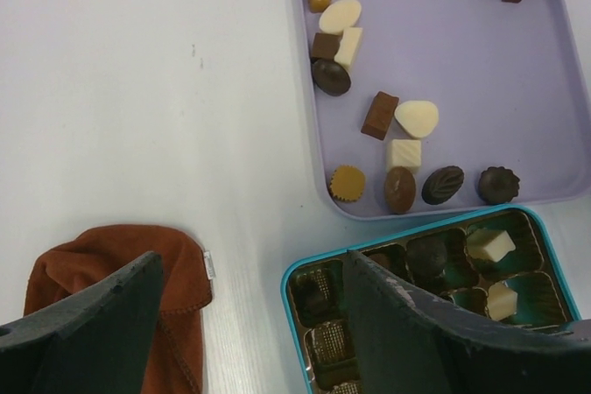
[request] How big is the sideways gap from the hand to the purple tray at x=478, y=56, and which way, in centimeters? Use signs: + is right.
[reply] 19.7
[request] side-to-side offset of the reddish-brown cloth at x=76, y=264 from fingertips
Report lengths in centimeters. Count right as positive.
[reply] -14.3
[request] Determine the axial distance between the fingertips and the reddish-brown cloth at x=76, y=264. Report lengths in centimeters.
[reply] 8.0
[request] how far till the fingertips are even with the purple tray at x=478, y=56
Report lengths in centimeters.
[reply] 23.0
